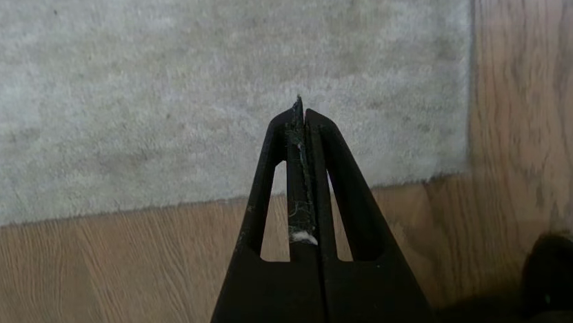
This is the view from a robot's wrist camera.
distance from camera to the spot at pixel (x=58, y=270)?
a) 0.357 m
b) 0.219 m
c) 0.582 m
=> c
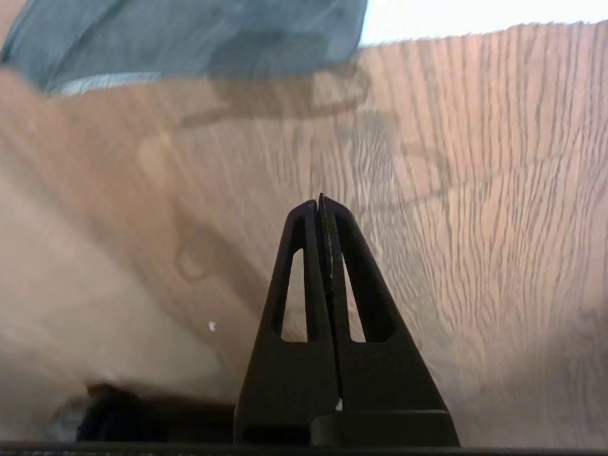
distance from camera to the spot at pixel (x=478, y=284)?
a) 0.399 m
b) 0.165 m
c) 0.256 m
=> a
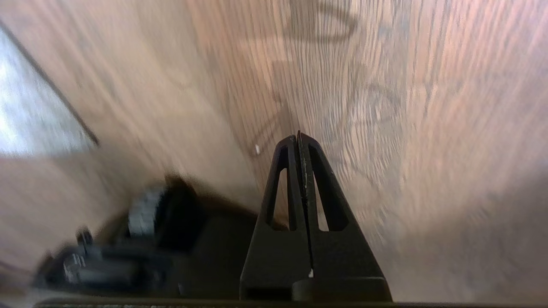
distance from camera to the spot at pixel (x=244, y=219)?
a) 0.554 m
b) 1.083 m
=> a
